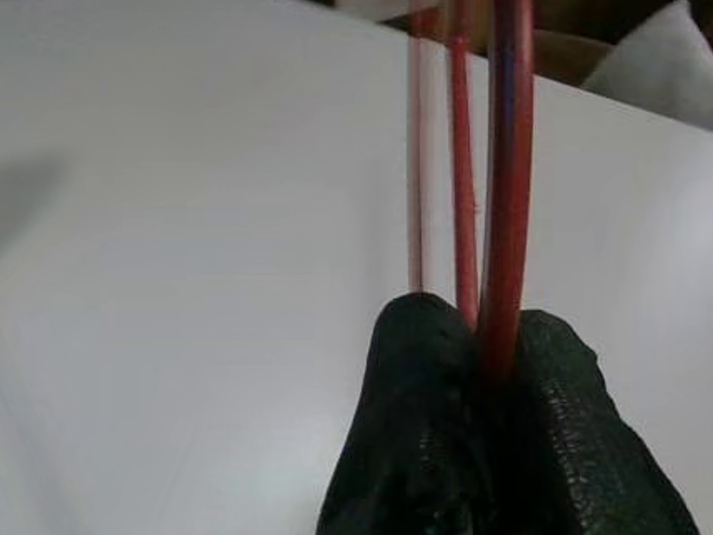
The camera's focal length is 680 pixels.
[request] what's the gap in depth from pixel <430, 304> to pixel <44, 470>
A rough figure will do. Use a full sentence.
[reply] Relative to the camera, pixel <44, 470> is deeper than pixel <430, 304> by 0.14m.
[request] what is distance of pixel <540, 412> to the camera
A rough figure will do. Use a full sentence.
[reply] Pixel <540, 412> sits 0.07m from the camera.
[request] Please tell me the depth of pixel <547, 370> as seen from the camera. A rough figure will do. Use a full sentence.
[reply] The range from the camera to pixel <547, 370> is 0.07m.
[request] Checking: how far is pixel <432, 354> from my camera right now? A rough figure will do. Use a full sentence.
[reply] By my estimate, pixel <432, 354> is 0.07m from the camera.
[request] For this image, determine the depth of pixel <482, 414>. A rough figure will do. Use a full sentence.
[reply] Seen from the camera, pixel <482, 414> lies at a depth of 0.07m.
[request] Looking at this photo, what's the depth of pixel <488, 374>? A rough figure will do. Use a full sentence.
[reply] From where the picture was taken, pixel <488, 374> is about 0.08m away.
